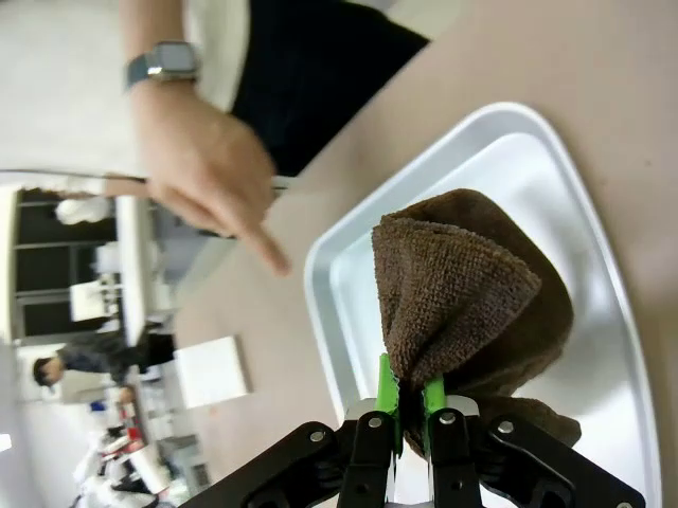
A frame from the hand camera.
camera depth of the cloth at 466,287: 11.2 cm
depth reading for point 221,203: 25.1 cm
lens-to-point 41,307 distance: 447.7 cm
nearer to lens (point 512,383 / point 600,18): point 512,383
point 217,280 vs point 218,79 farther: point 217,280
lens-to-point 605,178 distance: 19.2 cm
